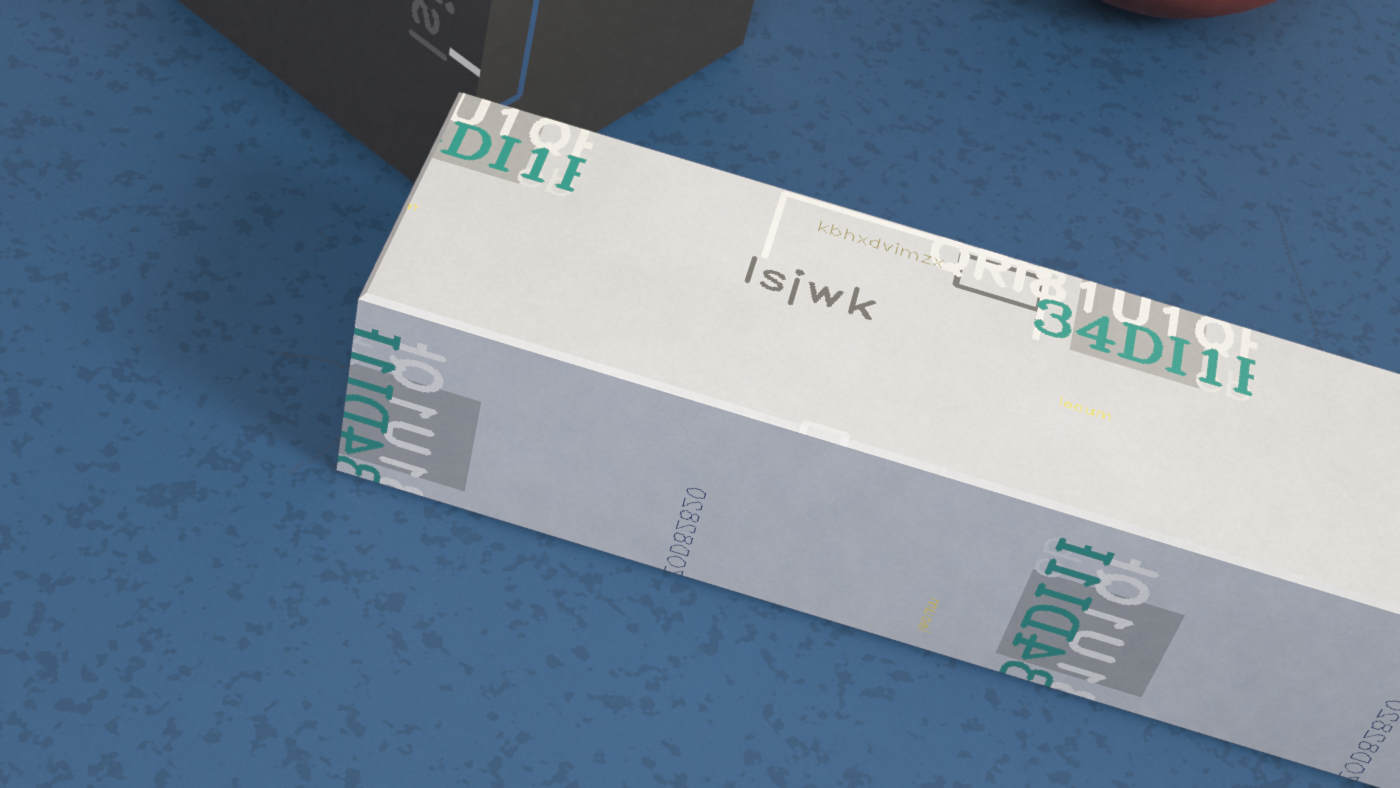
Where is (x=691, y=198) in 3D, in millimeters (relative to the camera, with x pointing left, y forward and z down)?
(1, 366, -28)

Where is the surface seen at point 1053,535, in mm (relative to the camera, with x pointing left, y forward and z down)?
(-48, 341, 19)

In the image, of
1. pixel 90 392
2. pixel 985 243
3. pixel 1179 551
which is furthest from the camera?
pixel 985 243

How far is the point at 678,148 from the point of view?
0.43 metres

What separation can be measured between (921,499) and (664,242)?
0.173ft

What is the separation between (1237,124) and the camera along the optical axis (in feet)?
1.52

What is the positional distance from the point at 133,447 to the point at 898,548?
0.364 feet

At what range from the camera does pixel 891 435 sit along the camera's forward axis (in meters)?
0.34

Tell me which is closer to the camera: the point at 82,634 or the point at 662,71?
the point at 82,634

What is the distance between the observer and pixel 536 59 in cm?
39.6

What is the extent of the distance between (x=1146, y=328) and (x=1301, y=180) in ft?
0.35

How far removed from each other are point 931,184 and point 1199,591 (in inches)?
4.57

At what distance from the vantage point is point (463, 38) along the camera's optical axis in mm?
384

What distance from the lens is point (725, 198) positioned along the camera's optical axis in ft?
1.20

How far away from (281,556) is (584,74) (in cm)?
10.3

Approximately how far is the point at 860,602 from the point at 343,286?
9.7 centimetres

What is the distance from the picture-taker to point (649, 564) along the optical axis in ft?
1.20

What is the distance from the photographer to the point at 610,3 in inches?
15.90

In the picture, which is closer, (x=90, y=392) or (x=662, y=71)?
(x=90, y=392)

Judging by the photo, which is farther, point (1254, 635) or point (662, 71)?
point (662, 71)

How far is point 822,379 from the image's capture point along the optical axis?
1.133ft

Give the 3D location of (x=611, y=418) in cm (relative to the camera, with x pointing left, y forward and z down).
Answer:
(1.2, 34.5, 0.3)

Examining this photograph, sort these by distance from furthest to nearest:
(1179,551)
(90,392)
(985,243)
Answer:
(985,243) → (90,392) → (1179,551)
